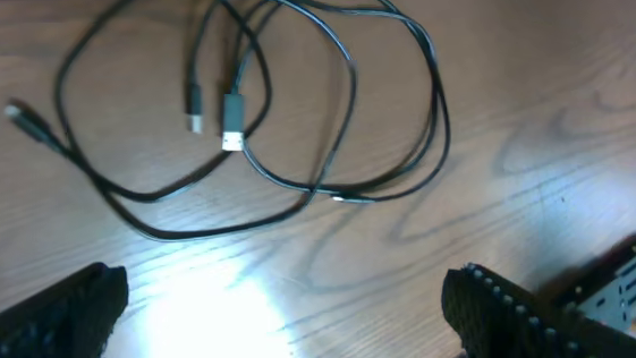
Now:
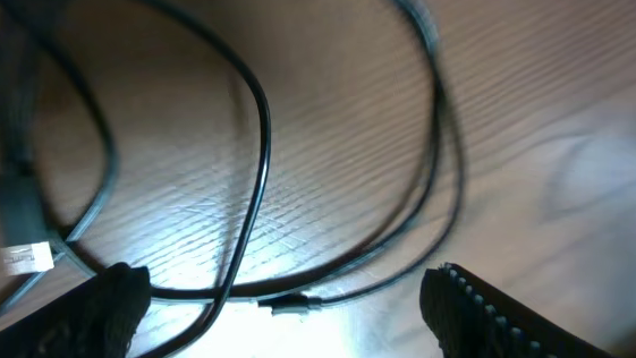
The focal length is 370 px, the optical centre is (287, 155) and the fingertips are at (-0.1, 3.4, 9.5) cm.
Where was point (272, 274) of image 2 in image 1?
[342, 181]
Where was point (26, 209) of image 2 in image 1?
[237, 112]
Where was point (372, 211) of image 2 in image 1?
[397, 152]
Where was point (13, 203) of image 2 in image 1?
[230, 109]
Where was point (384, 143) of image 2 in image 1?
[405, 113]
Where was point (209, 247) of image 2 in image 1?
[309, 158]
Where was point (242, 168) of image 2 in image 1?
[331, 114]
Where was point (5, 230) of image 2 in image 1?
[221, 125]
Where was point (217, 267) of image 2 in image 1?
[310, 172]
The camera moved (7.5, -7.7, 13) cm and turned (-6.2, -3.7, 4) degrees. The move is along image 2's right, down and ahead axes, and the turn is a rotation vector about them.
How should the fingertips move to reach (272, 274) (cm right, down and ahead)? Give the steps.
Same point in image 1: (342, 181)
Lens distortion: small
With the camera's turn undone = (342, 181) rotated by (6.2, 3.7, -4) degrees = (367, 136)
Disparity in y = 136 − 274 = -138 px
Pixels from centre = 136 − 155 = -19 px
Depth = (focal length × move down − pixels from centre × move ahead) ÷ disparity = (370 × (-7.7) − (-19) × 13) ÷ (-138) = (-2849 − (-247)) ÷ (-138) = -2602 ÷ (-138) = 18.9 cm
Right of the camera = (x − centre x) × depth ÷ focal length = (272 − 287) × 18.9 ÷ 370 = -0.8 cm
Down from the camera = (y − centre y) × depth ÷ focal length = (274 − 155) × 18.9 ÷ 370 = 6.1 cm
From the fingertips = (right, down, depth) − fingertips = (-0.8, 6.1, 18.9) − (-0.1, 3.4, 9.5) = (-0.7, 2.7, 9.4) cm
Between the fingers? no
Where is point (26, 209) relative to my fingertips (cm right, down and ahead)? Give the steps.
Same point in image 1: (237, 112)
Lens distortion: small
With the camera's turn undone = (237, 112) rotated by (6.2, 3.7, -4) degrees = (256, 74)
Disparity in x = 256 − 26 = 230 px
Pixels from centre = 256 − 287 = -31 px
Depth = (focal length × move right − pixels from centre × move ahead) ÷ disparity = (370 × 7.5 − (-31) × 13) ÷ 230 = (2775 − (-403)) ÷ 230 = 3178 ÷ 230 = 13.8 cm
Right of the camera ≈ -9.9 cm
Down from the camera ≈ 2.0 cm
From the fingertips = (right, down, depth) − fingertips = (-9.9, 2.0, 13.8) − (-0.1, 3.4, 9.5) = (-9.8, -1.4, 4.3) cm
Between the fingers? no
